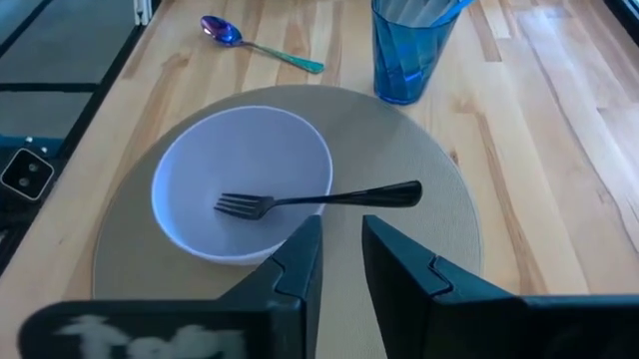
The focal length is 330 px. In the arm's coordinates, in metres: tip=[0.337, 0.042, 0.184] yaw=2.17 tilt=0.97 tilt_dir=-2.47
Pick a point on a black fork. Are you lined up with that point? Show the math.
Black fork: at (319, 197)
Where the gripper would land if lowered vertically: (354, 331)
Gap right in the image: about -0.021 m
Gap up in the image: about 0.085 m
Image right, in the arm's axes = (cos(yaw), sin(yaw)) = (cos(2.17), sin(2.17)) = (-0.564, 0.826)
Image up, in the arm's axes = (-sin(yaw), cos(yaw)) = (-0.826, -0.564)
Move = gap right * image right + gap up * image up = -0.021 * (-0.564, 0.826) + 0.085 * (-0.826, -0.564) = (-0.058, -0.065) m
New position = tip + move = (0.337, 0.042) + (-0.058, -0.065) = (0.279, -0.023) m
Distance to move = sqrt((-0.058)^2 + (-0.065)^2) = 0.087 m
Lined up (within 0.02 m)? 0.087 >= 0.02, so no
